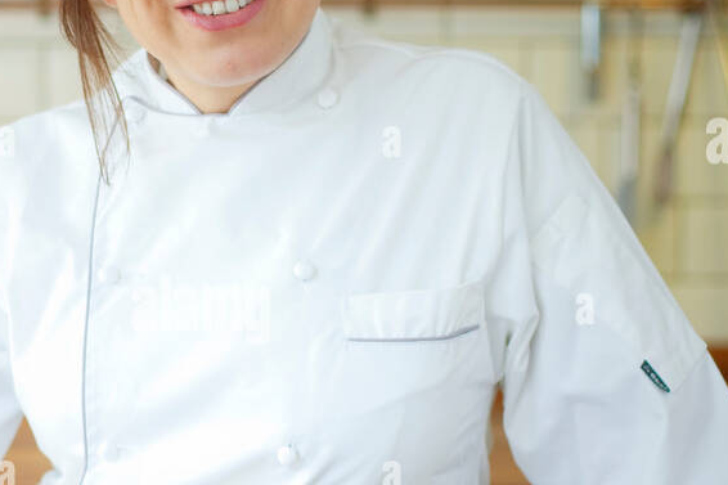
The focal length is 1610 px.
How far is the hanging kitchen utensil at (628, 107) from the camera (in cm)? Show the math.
Opposite edges: (635, 14), (626, 217)
Actual size ≈ 34.0 cm
Size in the image = √((635 - 626)² + (217 - 14)²) = 203 px
Depth = focal length · actual size / size in the image = 1610 · 34.0 / 203 = 269.7 cm
